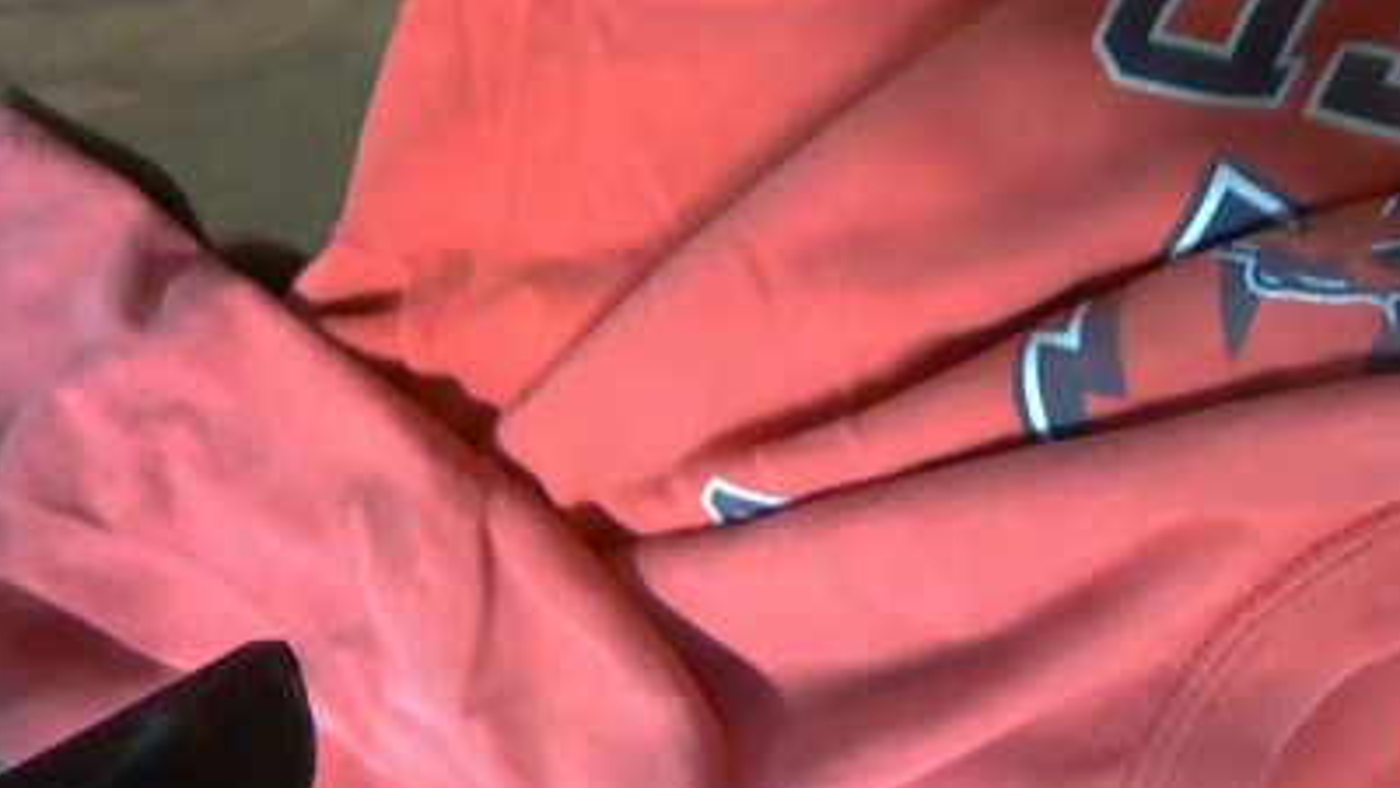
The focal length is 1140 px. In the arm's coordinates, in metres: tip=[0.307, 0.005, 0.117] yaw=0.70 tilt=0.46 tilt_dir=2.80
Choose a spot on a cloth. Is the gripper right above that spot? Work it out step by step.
Cloth: pixel (1051, 299)
Where the gripper would land: (1005, 503)
Error right in the picture ≈ 0.007 m
Error up in the picture ≈ 0.035 m
Picture right, in the arm's axes = (cos(yaw), sin(yaw)) = (cos(0.70), sin(0.70)) = (0.765, 0.644)
Picture up, in the arm's axes = (-sin(yaw), cos(yaw)) = (-0.644, 0.765)
Move = error right * picture right + error up * picture up = 0.007 * (0.765, 0.644) + 0.035 * (-0.644, 0.765) = (-0.017, 0.031) m
New position = tip + move = (0.307, 0.005) + (-0.017, 0.031) = (0.290, 0.036) m
Length of the move = sqrt((-0.017)^2 + 0.031^2) = 0.035 m
Lined up (within 0.02 m)? 0.035 >= 0.02, so no
